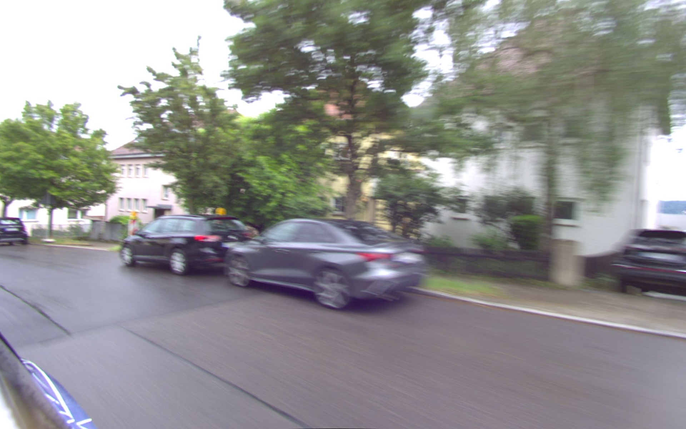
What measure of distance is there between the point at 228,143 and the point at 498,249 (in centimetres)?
1086

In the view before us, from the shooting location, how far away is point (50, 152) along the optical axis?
20127mm

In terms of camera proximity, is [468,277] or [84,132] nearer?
[468,277]

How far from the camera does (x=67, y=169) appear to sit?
20.5 meters

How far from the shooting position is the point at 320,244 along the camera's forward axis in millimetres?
5888

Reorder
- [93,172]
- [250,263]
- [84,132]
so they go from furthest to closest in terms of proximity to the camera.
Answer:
[84,132]
[93,172]
[250,263]

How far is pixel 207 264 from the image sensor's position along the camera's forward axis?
27.4 feet

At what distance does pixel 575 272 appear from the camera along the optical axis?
8.75m

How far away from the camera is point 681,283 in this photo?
24.8 feet

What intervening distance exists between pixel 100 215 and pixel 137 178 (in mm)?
15147

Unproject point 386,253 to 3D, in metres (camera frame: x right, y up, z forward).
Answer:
(0.73, -0.59, 5.33)

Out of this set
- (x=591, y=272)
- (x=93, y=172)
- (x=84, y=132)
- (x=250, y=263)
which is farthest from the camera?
(x=84, y=132)

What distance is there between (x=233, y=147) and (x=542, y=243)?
11.6m

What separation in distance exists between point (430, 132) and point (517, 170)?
929 centimetres

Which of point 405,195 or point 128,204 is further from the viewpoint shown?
point 128,204

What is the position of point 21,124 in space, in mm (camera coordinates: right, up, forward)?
(-21781, 5938, 24556)

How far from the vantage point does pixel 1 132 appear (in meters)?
21.6

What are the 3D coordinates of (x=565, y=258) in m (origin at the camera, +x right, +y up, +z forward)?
(5.68, -1.09, 8.89)

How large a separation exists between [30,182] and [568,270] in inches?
1015

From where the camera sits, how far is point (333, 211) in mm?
17243

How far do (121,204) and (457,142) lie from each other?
34.2 metres

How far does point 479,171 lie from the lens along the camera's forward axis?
1603 centimetres

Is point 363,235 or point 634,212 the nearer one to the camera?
point 363,235
